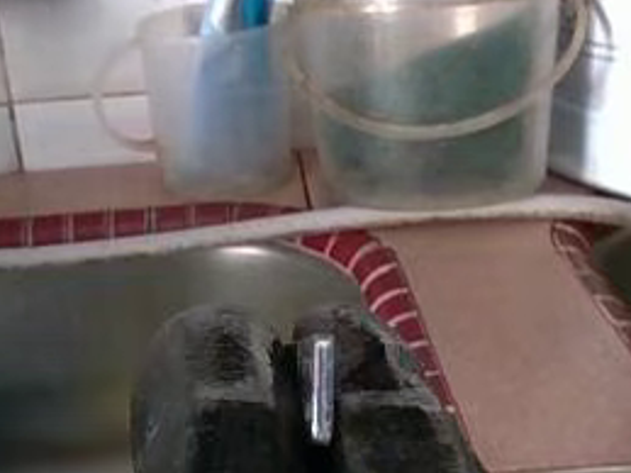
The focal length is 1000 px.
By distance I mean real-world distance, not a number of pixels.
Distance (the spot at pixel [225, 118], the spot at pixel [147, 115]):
7.6 cm
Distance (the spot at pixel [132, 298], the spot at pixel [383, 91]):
15.0 cm
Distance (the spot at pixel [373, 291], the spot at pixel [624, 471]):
17.5 cm
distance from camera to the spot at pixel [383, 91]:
40.0 cm
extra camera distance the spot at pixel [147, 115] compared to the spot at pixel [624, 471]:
28.3 cm
